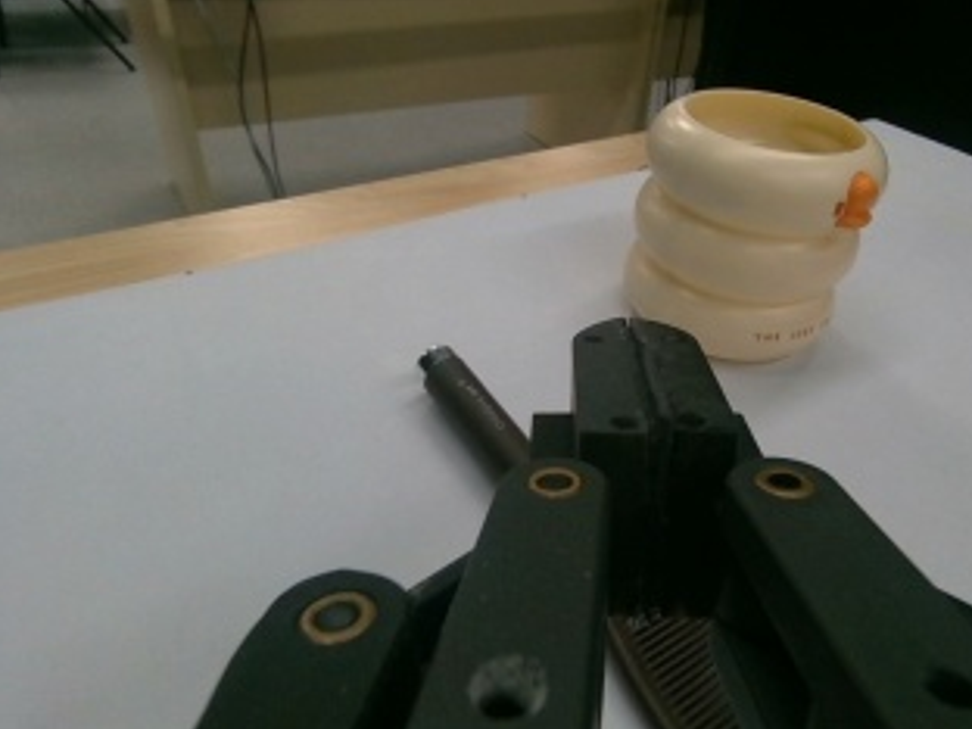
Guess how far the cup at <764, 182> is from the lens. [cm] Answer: 25.9
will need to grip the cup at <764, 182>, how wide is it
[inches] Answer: 3.8
